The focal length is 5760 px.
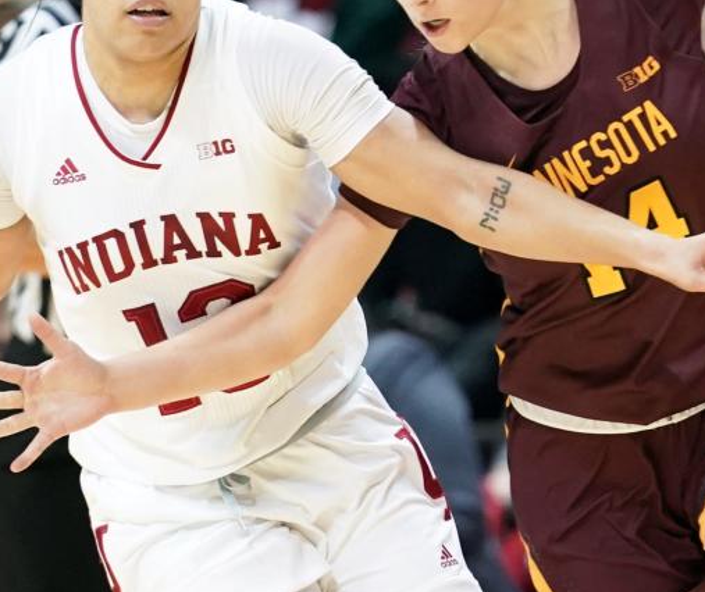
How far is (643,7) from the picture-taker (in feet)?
28.3

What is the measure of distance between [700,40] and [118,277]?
965 mm

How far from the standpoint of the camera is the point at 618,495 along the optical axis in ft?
28.8

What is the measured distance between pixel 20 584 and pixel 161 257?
2276 millimetres

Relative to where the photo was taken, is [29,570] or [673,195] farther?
[29,570]

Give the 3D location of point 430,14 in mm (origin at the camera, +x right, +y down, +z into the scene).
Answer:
(113, -407, 8350)

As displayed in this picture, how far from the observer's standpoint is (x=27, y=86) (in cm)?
911

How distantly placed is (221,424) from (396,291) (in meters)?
8.32

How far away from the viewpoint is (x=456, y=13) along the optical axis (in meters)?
8.33

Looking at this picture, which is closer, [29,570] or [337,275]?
[337,275]

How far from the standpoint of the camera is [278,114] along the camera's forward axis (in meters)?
8.75

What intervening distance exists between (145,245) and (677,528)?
0.93 meters

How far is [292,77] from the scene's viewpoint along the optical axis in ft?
28.6

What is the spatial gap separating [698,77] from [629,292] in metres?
0.34

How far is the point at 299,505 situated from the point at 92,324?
441 mm

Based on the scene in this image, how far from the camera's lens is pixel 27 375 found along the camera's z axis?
8.21 meters

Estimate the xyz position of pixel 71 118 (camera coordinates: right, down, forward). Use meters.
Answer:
(-0.44, -0.28, 8.96)

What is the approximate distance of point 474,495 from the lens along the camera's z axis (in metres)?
14.2

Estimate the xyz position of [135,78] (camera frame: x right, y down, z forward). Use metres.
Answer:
(-0.34, -0.34, 8.94)

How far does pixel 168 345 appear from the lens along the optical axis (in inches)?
332
